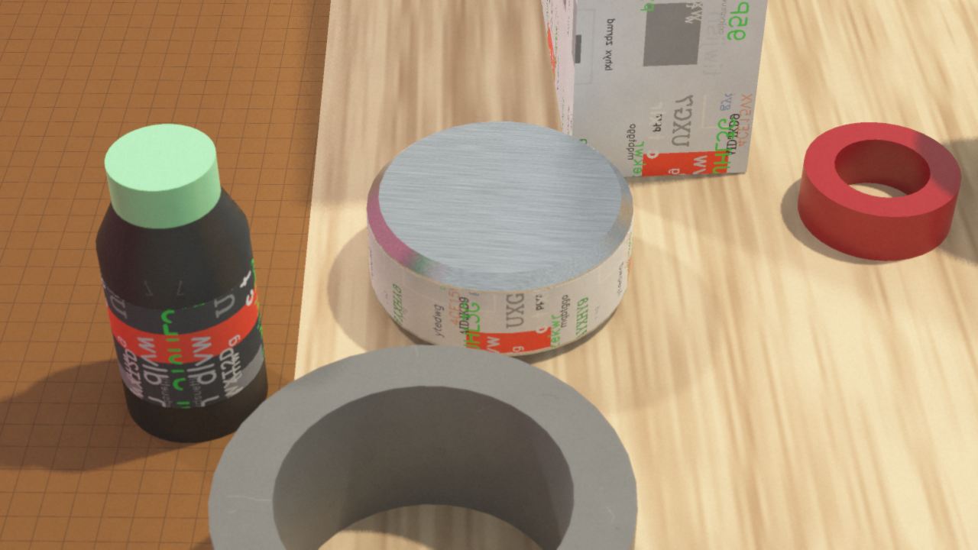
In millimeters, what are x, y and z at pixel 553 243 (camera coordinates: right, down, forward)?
(20, -10, 528)

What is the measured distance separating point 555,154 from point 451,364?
117 millimetres

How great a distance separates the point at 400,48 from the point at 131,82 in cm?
10.4

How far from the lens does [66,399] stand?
527 mm

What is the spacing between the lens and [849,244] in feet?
1.89

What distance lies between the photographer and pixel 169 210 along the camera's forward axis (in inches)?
18.25

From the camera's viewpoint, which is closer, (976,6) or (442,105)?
(442,105)

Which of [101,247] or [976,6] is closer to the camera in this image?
[101,247]

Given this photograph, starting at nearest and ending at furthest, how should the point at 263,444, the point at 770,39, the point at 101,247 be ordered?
1. the point at 263,444
2. the point at 101,247
3. the point at 770,39

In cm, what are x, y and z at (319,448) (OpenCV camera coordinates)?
(-4.5, 4.6, 46.0)

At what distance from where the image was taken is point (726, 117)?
0.59 meters

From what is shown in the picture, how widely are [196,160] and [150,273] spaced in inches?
1.32

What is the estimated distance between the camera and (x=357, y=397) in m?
0.46

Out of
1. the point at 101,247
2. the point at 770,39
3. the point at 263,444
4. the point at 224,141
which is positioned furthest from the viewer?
the point at 770,39

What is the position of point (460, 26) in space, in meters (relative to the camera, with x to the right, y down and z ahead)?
(-0.011, -0.098, 0.682)

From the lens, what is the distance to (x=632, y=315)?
1.821 ft

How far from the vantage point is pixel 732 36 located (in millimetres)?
572

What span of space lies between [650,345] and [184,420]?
14.7 cm

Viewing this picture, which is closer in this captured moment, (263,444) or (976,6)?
(263,444)

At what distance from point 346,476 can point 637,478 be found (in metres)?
0.09

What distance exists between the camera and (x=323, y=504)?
0.47 metres

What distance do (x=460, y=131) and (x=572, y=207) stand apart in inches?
2.12

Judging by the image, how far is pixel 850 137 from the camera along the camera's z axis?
595 mm
